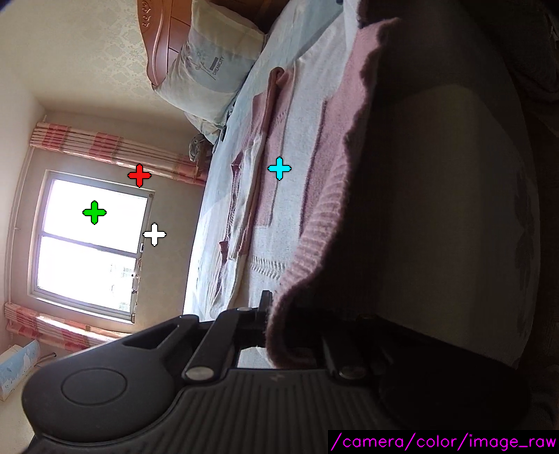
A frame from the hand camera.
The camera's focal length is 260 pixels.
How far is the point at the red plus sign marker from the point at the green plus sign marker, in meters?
0.65 m

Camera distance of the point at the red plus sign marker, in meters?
2.38 m

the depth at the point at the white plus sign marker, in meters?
2.45 m

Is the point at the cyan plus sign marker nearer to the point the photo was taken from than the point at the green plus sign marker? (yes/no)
yes

